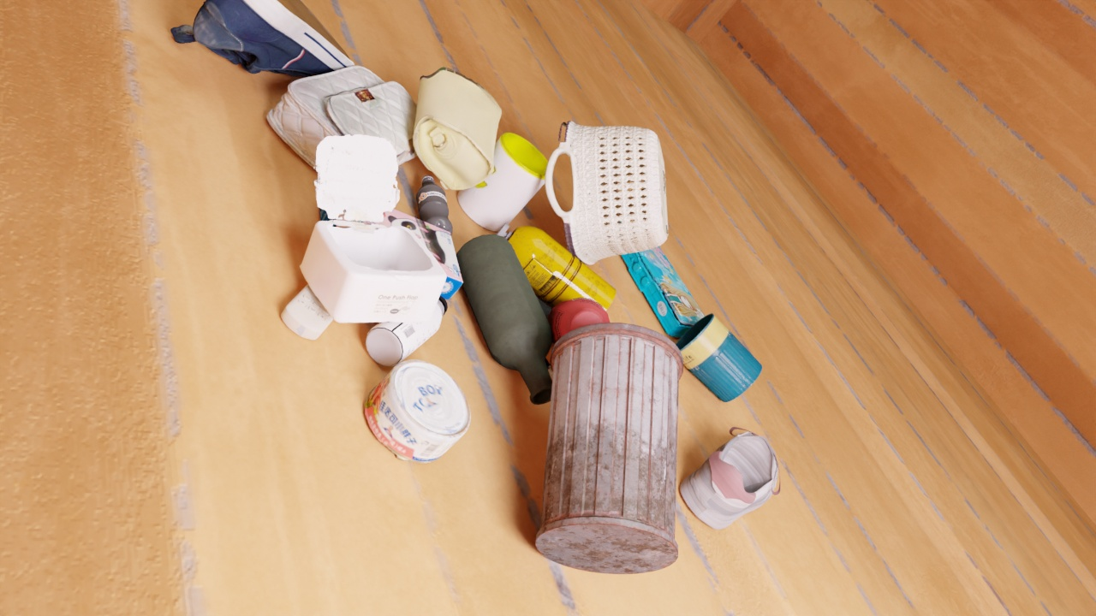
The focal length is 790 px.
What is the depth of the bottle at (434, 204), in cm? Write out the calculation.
Endpoints: (425, 175), (451, 234)
Actual size ≈ 7.8 cm
Apparent size = √((451 - 425)² + (234 - 175)²) = 64 px
Depth = focal length × actual size / apparent size = 790 × 7.8 / 64 = 96.3 cm
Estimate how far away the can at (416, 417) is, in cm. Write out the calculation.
Endpoints: (383, 378), (452, 446)
Actual size ≈ 8.5 cm
Apparent size = √((452 - 383)² + (446 - 378)²) = 97 px
Depth = focal length × actual size / apparent size = 790 × 8.5 / 97 = 69.2 cm
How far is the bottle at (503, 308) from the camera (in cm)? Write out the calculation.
Endpoints: (477, 236), (547, 402)
Actual size ≈ 19.7 cm
Apparent size = √((547 - 477)² + (402 - 236)²) = 180 px
Depth = focal length × actual size / apparent size = 790 × 19.7 / 180 = 86.5 cm
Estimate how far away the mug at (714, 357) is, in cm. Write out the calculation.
Endpoints: (688, 329), (747, 389)
Actual size ≈ 12.3 cm
Apparent size = √((747 - 688)² + (389 - 329)²) = 84 px
Depth = focal length × actual size / apparent size = 790 × 12.3 / 84 = 115.7 cm
